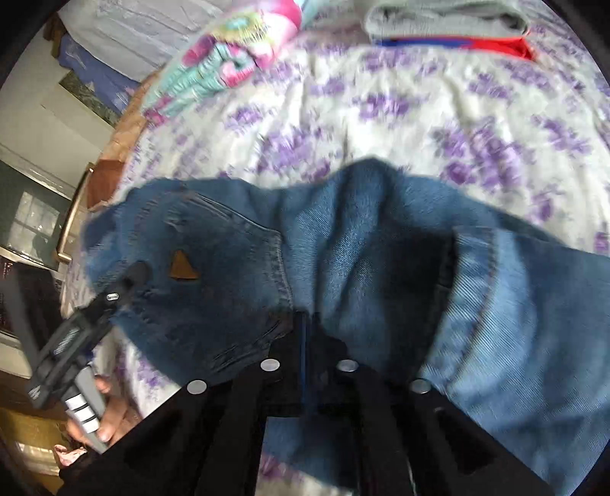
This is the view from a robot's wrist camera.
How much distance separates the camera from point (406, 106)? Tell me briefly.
About 14.7cm.

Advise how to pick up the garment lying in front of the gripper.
Pinch a fold and lift slowly.

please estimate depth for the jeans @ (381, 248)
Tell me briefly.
Somewhere near 10.8cm.

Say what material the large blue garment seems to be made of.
It seems to be made of denim.

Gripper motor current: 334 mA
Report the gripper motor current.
334 mA

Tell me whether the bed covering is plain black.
No, it is white with purple flowers.

